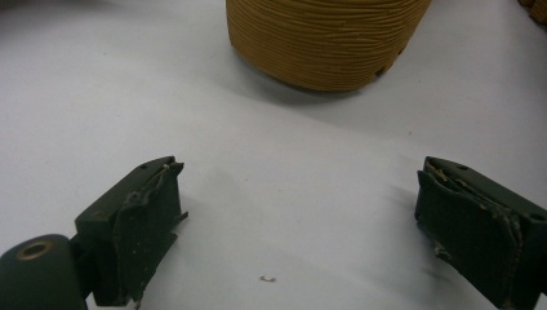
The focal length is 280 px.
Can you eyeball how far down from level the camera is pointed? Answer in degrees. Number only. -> 59
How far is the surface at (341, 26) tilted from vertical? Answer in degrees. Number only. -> 8
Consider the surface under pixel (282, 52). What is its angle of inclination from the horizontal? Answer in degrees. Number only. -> 86
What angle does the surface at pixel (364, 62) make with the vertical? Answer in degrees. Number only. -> 3
